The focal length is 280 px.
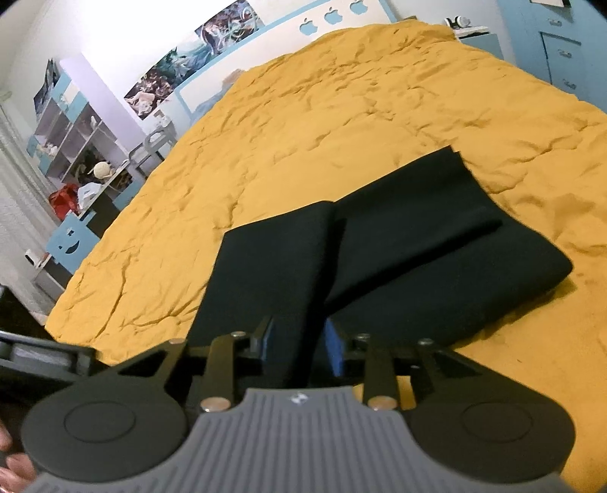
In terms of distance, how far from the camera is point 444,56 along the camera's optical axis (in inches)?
23.60

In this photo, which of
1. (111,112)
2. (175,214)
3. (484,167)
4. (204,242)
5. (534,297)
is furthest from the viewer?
(111,112)

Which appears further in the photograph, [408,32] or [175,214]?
[408,32]

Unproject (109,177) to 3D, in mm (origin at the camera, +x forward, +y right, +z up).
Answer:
(1848, -1559, 630)

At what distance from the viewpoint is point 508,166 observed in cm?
22.4

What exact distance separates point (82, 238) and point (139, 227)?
1464 mm

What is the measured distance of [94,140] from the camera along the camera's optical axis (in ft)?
6.66

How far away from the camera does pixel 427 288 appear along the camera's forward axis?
179 millimetres

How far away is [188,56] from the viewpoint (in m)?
1.56

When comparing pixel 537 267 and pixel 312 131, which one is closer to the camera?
pixel 537 267

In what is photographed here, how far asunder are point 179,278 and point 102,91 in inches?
93.89

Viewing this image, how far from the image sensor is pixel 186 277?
0.43m

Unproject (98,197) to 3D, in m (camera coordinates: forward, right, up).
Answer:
(2.040, -1.837, 0.518)

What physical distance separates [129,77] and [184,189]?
181.2cm

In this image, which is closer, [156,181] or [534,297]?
[534,297]

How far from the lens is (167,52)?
153.0cm

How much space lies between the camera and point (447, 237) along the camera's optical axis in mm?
191

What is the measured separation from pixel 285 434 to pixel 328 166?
41.3 centimetres

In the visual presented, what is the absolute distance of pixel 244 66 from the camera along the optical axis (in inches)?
62.14

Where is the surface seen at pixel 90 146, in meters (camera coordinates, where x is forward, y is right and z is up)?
(2.120, -2.137, 1.103)

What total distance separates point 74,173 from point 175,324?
332.7 centimetres

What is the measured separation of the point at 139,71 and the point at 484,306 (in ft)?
8.34

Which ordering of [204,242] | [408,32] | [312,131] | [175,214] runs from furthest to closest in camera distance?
[408,32] > [175,214] > [312,131] > [204,242]
